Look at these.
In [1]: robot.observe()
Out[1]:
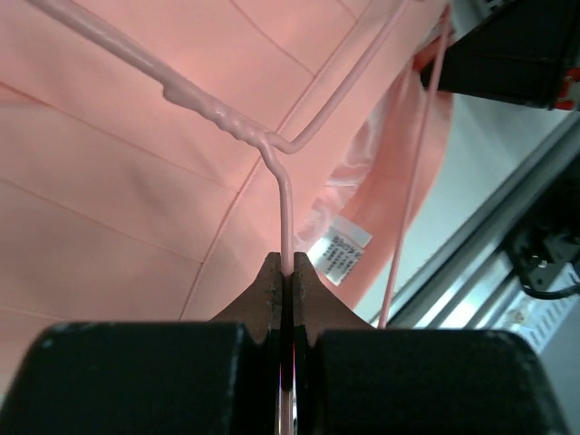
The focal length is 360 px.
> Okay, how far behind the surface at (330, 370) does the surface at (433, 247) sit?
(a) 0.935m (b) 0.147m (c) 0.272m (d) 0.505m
c
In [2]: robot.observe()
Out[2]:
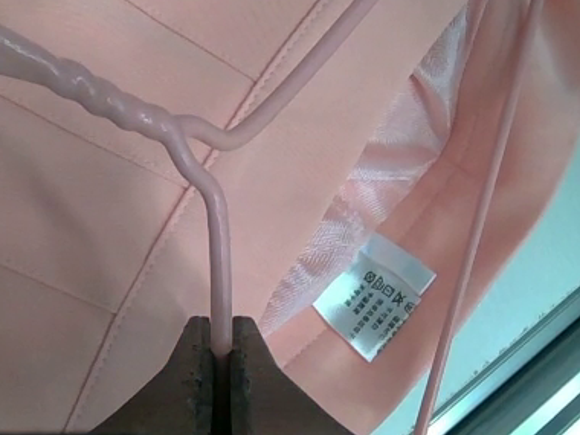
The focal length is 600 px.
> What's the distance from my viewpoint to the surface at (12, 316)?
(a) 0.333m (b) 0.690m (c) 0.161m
c
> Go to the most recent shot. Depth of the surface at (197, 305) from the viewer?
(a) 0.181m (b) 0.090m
a
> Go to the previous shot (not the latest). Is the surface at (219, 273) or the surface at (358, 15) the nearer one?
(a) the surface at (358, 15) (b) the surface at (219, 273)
b
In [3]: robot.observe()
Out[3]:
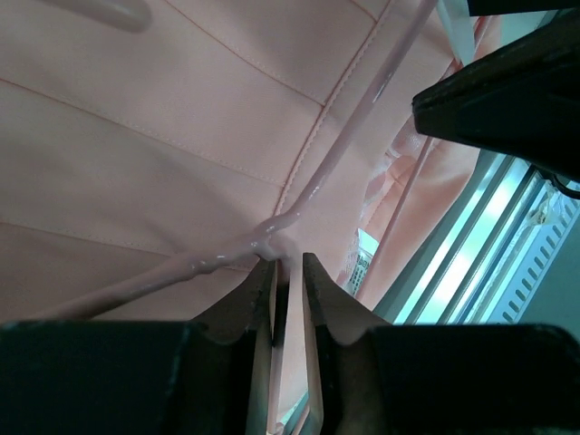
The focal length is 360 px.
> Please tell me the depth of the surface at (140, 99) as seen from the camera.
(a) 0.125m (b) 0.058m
a
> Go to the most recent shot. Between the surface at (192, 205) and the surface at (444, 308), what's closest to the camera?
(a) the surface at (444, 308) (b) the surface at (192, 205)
b
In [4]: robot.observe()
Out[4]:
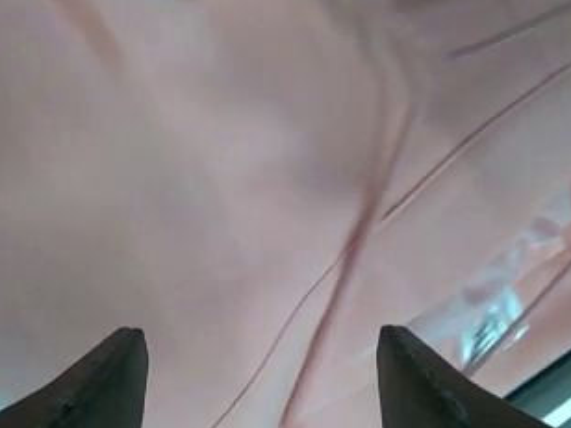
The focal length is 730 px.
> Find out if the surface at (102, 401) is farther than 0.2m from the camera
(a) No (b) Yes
a
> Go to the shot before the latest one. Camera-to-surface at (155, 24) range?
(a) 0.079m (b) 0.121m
b
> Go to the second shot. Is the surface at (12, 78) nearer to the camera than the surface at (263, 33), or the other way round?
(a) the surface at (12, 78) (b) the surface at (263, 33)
a
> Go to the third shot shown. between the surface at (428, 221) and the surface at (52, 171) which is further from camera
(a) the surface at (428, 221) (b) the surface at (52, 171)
a
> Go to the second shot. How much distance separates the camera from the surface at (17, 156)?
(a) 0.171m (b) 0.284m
a
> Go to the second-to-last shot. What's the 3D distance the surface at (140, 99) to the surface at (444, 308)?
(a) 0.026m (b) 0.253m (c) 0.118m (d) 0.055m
b
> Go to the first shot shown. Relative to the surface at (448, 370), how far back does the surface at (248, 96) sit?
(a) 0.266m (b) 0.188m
b
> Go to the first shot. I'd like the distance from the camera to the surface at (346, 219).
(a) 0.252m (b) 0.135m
a
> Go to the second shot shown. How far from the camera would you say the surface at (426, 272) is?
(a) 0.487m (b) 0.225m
b
